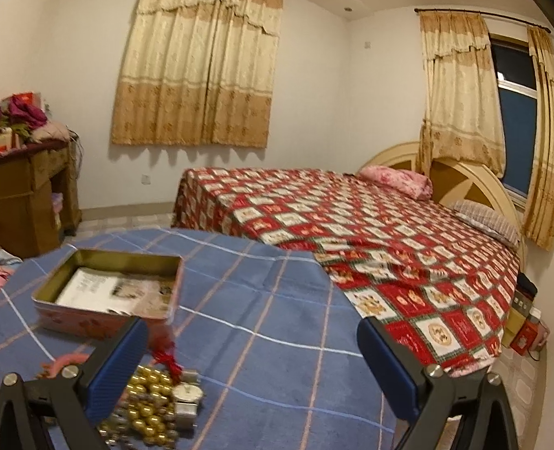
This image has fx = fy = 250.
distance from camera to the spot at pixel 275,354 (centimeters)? About 27.6 cm.
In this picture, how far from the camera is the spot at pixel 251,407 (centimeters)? About 20.0 cm.
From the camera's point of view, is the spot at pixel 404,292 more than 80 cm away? Nope.
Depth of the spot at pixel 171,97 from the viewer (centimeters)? About 188.2 cm.
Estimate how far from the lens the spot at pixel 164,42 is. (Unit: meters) About 1.639 m.
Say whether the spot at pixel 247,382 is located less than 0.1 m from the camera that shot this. Nope.
